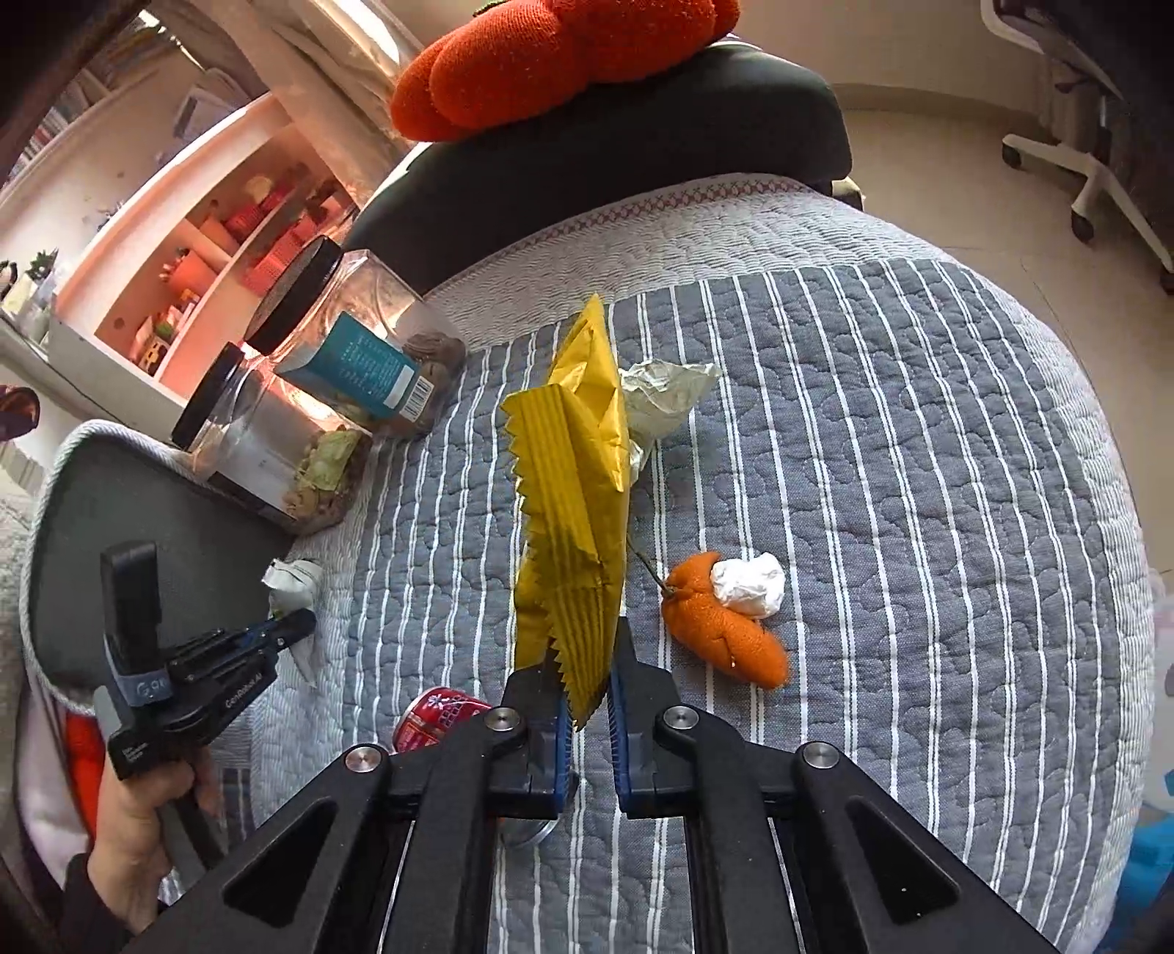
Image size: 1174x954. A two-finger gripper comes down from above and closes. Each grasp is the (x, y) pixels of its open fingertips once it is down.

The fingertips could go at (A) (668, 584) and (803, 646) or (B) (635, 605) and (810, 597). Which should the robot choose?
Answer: B

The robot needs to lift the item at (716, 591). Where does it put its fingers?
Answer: [[727, 716], [734, 524]]

